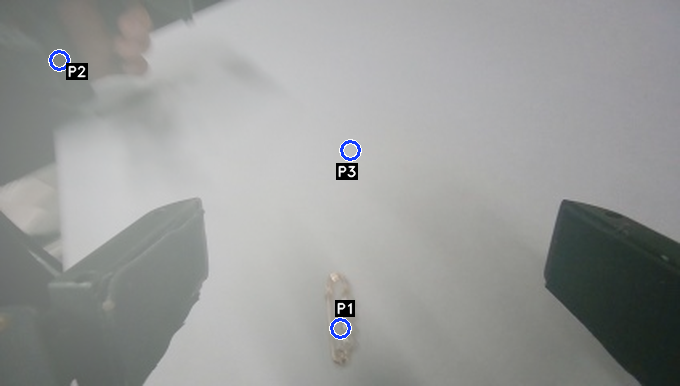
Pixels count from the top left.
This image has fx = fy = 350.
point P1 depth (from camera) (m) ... 0.149
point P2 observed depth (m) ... 0.244
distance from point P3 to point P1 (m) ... 0.109
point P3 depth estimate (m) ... 0.218
